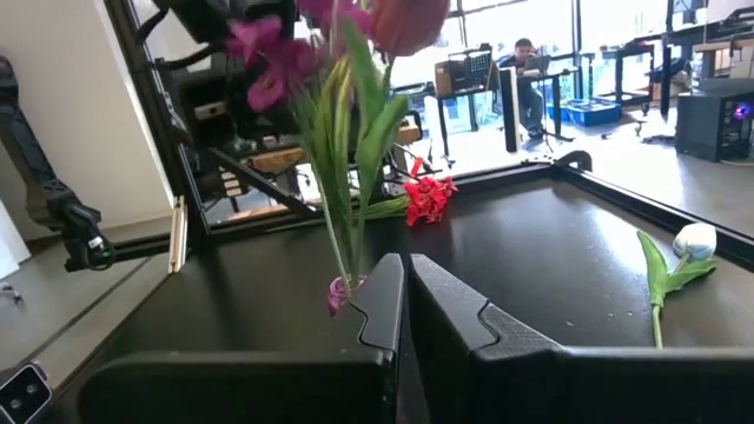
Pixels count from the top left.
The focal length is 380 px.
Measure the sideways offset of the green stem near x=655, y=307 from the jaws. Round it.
26 centimeters right.
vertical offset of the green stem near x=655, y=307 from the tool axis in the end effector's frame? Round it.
16 centimeters down relative to the gripper axis.
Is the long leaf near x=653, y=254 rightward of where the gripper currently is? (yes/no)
Yes
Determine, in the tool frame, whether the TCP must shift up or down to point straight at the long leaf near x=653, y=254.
Shift down.
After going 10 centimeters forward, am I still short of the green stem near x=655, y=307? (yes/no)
Yes
